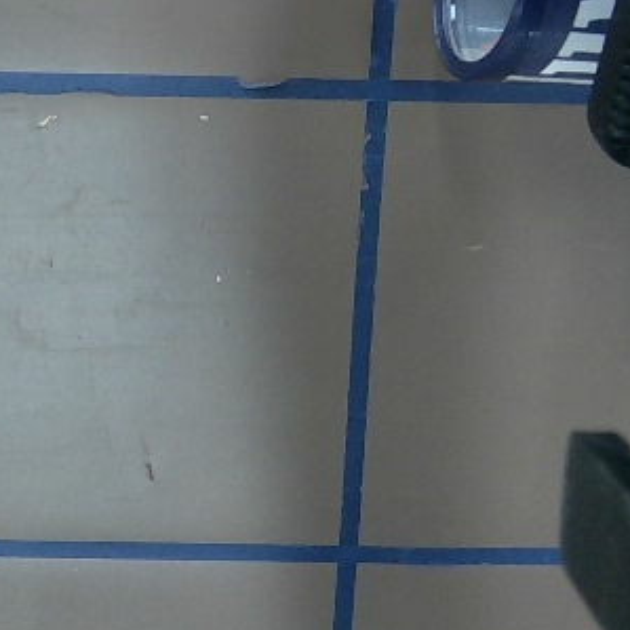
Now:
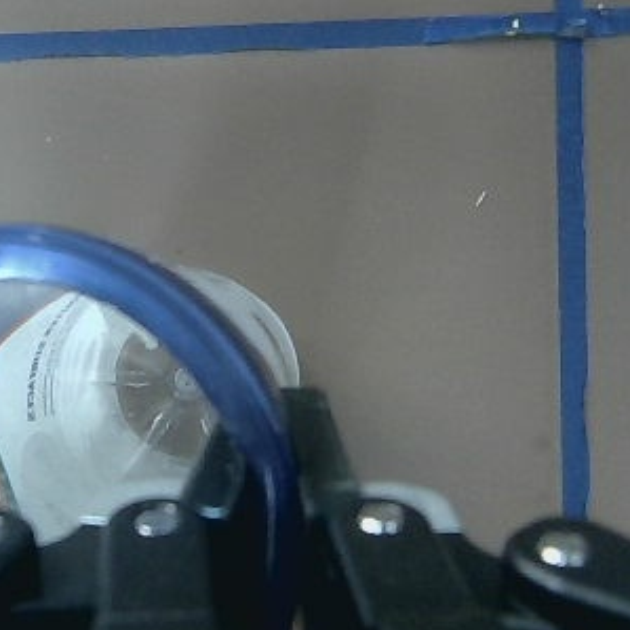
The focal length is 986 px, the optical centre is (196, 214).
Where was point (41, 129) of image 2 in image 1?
out of view
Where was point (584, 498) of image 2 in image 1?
out of view
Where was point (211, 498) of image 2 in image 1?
moved
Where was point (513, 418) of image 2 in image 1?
out of view
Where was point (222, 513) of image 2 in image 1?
moved
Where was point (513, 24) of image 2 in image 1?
out of view
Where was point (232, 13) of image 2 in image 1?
out of view
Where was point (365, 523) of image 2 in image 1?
moved
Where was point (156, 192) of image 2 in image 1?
out of view
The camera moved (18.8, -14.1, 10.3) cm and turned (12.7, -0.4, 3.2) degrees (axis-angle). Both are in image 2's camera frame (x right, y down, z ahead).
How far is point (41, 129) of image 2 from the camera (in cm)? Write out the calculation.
Match in image 1: out of view, so can't triangulate
Estimated depth ≈ 33.9 cm
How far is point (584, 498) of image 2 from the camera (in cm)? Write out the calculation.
Match in image 1: out of view, so can't triangulate
Estimated depth ≈ 34.1 cm
